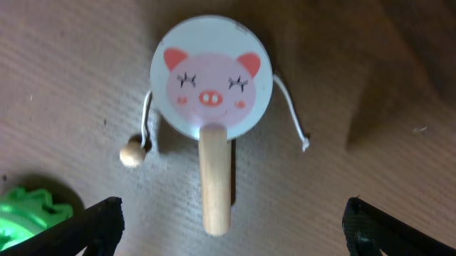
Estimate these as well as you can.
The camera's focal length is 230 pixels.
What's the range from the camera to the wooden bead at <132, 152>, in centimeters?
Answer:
About 11.2 centimeters from the camera.
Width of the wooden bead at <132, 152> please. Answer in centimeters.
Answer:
Around 1.2 centimeters across.
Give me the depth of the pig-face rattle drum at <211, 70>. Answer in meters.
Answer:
Its depth is about 0.090 meters.
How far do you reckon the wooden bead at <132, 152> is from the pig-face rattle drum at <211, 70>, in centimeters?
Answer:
Approximately 5.7 centimeters.
